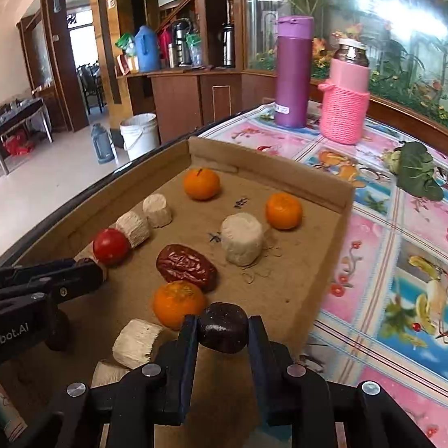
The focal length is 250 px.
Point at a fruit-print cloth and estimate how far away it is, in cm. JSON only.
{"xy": [420, 313], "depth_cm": 15.5}
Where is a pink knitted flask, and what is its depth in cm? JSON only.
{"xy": [346, 96], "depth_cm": 29.1}
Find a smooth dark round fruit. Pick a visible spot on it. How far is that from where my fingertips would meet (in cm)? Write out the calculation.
Where the fingertips would meet: pixel (221, 325), depth: about 12.9 cm
Smooth dark round fruit: pixel (222, 322), depth: about 11.3 cm
Ahead = object depth - fingertip depth = 11.3 - 12.9 = -1.6 cm
Right of the fingertips: about 0.0 cm
Down from the fingertips: about -0.6 cm
Distance = sqrt(ahead^2 + right^2 + down^2) = sqrt((-1.6)^2 + 0.0^2 + (-0.6)^2) = 1.7 cm
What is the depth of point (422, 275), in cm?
17.8
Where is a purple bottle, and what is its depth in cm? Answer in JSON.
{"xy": [289, 67], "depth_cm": 31.6}
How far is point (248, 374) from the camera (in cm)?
13.9
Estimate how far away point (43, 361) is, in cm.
14.0
